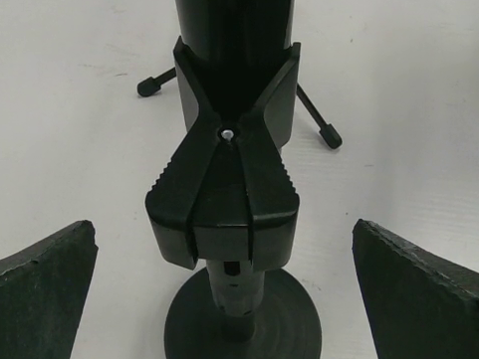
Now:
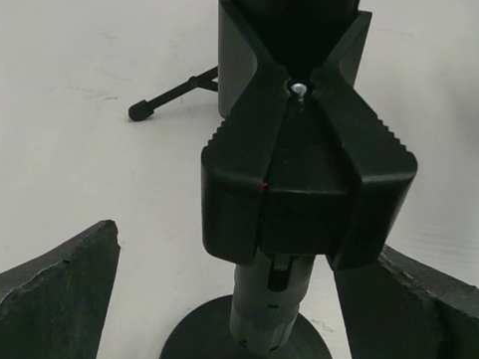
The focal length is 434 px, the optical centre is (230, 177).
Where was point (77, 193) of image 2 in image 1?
[93, 168]
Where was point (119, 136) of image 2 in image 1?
[129, 112]
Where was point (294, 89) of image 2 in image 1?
[223, 135]
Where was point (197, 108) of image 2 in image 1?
hidden
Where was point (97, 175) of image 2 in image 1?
[110, 150]
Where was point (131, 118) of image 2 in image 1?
[140, 94]
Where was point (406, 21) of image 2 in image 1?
out of view
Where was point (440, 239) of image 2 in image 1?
[427, 204]
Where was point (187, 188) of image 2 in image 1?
hidden
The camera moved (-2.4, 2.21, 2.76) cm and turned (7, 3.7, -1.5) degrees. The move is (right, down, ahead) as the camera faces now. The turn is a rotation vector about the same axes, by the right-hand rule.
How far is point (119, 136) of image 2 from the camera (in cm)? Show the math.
Match in image 1: (129, 112)
Lens distortion: small
Without the rotation = (129, 112) rotated by (-7, -3.7, 1.5) degrees = (101, 162)
Disparity in y = 162 - 136 = 26 px
Pixels from centre = 162 - 177 = -15 px
Depth = (focal length × move down - pixels from centre × move ahead) / disparity = (434 × 2.21 - (-15) × 2.76) / 26 = (959.14 - (-41.4)) / 26 = 1000.54 / 26 = 38.5 cm
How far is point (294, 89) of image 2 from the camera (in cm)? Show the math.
Match in image 1: (223, 135)
Lens distortion: small
Without the rotation = (223, 135) rotated by (-7, -3.7, 1.5) degrees = (195, 188)
Disparity in x = 195 - 294 = -99 px
Pixels from centre = 195 - 230 = -35 px
Depth = (focal length × move right - pixels from centre × move ahead) / disparity = (434 × (-2.4) - (-35) × 2.76) / (-99) = (-1041.6 - (-96.6)) / (-99) = -945 / (-99) = 9.5 cm
